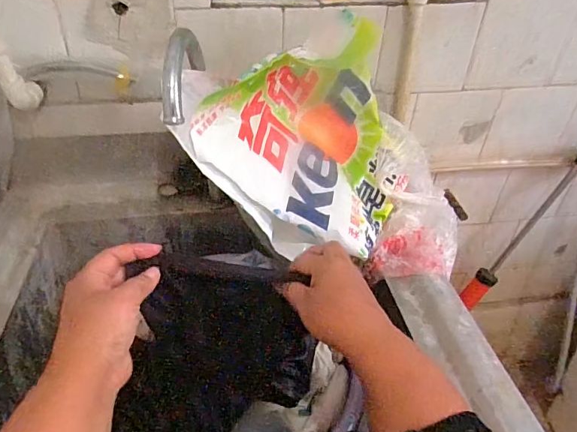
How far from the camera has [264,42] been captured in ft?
1.995

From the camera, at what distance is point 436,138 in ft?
2.450

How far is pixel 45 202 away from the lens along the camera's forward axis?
633mm

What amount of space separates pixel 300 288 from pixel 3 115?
0.495m

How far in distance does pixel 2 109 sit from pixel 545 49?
32.02 inches

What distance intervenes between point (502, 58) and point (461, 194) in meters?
0.259

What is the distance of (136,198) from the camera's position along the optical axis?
645 millimetres

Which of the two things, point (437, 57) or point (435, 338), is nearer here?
point (435, 338)

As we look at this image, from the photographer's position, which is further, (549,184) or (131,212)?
(549,184)

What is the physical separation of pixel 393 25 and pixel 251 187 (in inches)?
12.87

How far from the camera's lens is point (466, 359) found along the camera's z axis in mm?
447

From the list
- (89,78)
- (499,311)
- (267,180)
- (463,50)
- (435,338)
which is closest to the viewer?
(435,338)

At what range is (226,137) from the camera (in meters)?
0.513

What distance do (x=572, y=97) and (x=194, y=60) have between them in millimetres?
629

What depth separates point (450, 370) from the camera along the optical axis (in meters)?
0.440

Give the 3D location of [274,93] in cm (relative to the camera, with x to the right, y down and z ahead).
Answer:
(-1.9, -16.5, 56.8)

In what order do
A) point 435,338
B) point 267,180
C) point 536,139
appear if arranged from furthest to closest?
point 536,139 → point 267,180 → point 435,338

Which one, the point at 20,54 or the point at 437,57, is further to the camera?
the point at 437,57

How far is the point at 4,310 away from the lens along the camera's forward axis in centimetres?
47.5

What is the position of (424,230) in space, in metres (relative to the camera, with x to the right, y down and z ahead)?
(0.180, 0.019, 0.574)

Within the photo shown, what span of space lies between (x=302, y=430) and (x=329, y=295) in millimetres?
193

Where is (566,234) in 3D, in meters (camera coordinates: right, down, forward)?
(0.591, 0.039, 0.927)

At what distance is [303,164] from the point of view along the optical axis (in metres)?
0.562
